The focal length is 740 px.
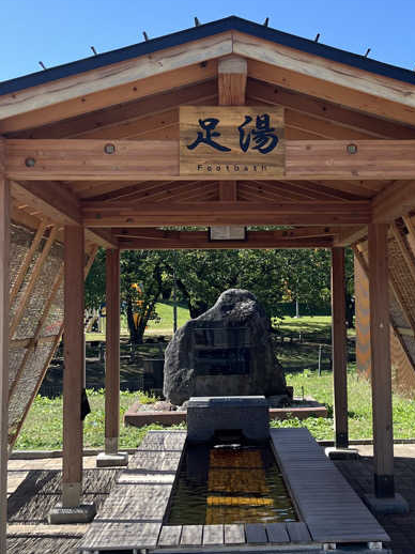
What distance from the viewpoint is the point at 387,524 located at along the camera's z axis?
24.1 ft

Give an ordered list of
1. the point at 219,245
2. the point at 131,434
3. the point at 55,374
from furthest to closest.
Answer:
the point at 55,374 → the point at 131,434 → the point at 219,245

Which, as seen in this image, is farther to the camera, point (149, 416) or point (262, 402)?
point (149, 416)

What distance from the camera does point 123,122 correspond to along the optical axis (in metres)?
5.84

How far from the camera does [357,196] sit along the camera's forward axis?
7.95 m

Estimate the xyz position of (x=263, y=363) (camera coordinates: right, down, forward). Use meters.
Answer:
(1.12, 1.69, 14.72)

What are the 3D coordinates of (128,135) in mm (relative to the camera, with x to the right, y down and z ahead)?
(-649, -1188, 6262)

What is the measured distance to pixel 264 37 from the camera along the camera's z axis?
15.9ft

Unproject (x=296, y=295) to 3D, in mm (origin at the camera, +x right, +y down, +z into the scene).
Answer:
(3328, 679, 27407)

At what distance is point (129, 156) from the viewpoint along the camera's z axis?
5.25 meters

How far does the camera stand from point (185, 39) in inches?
192

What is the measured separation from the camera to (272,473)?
8.80 m

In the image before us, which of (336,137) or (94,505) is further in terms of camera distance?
(94,505)

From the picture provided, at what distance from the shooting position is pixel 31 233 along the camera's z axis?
7.42 meters

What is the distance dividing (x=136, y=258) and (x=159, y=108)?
66.1ft

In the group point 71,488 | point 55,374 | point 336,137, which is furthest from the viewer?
point 55,374

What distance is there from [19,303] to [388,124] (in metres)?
3.91

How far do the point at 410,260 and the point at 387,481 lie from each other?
8.08ft

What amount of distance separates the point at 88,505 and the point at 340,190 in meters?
4.25

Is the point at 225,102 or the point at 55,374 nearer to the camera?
the point at 225,102

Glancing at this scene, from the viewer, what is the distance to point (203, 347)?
14.7 meters

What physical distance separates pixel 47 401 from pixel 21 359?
367 inches

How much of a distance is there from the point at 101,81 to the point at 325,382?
15180 millimetres
